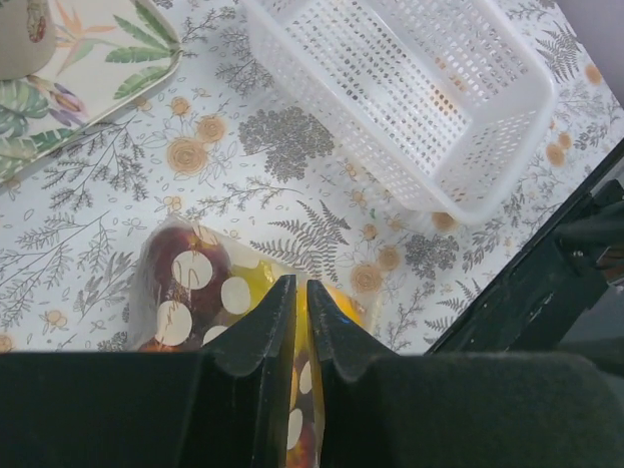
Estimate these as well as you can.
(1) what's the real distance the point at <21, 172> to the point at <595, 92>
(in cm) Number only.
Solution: 86.7
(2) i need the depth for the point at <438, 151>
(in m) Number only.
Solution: 0.530
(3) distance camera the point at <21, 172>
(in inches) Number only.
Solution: 13.4
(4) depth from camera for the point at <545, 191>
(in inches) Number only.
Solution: 23.6
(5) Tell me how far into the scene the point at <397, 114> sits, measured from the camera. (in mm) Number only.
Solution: 516
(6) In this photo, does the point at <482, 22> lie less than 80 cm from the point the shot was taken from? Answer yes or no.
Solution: yes
